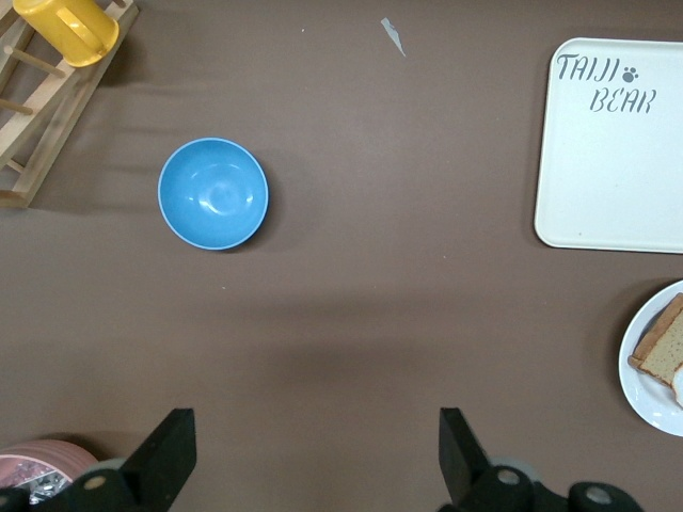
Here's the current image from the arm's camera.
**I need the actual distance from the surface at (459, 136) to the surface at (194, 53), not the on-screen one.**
35.5 centimeters

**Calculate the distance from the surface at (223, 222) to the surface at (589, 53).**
51.6 centimeters

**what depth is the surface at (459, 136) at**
53.4 centimeters

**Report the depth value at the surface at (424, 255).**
55.1 centimeters

